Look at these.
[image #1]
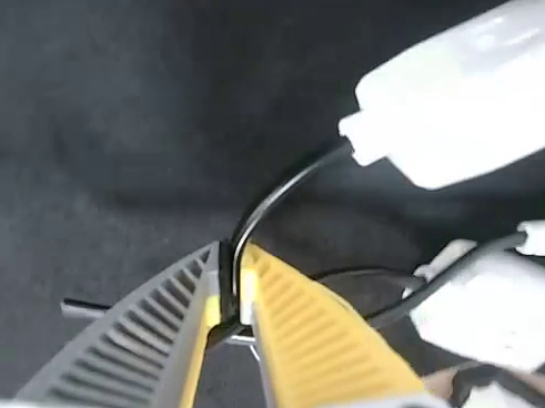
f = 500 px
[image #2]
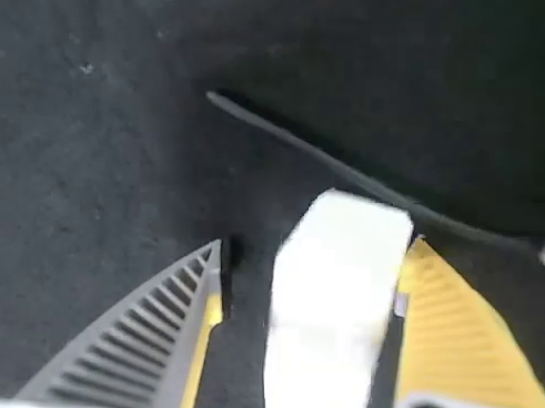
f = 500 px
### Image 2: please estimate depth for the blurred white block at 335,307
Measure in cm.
Maybe 9.6 cm.

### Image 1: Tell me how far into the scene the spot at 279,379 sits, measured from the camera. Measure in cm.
Approximately 8.7 cm.

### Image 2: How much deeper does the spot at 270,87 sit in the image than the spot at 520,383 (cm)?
Roughly 2.2 cm farther from the camera.

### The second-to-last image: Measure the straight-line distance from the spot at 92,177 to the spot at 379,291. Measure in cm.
Best guess: 9.5 cm.

